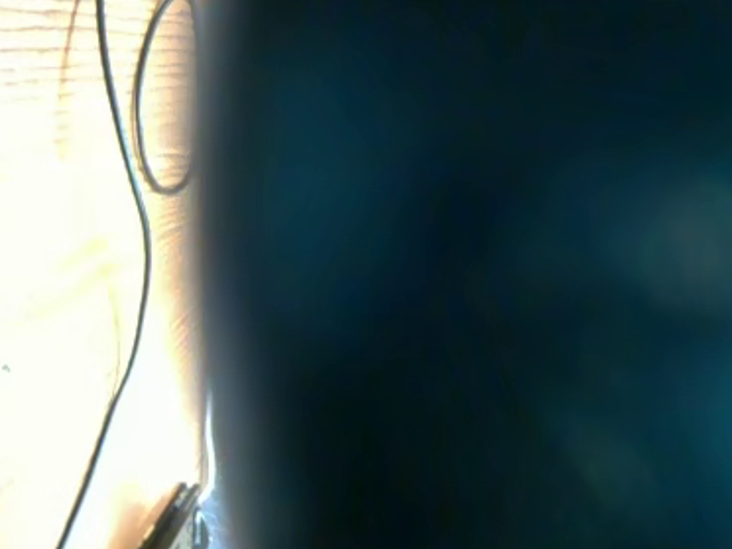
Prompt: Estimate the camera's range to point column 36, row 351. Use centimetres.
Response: 39.6 centimetres

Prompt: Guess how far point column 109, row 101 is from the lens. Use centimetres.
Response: 43.8 centimetres

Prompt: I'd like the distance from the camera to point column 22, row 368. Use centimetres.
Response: 38.4 centimetres

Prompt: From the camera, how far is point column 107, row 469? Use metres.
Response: 0.514 metres

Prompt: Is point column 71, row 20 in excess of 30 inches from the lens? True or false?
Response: false

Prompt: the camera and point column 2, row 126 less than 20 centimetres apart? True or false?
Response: false

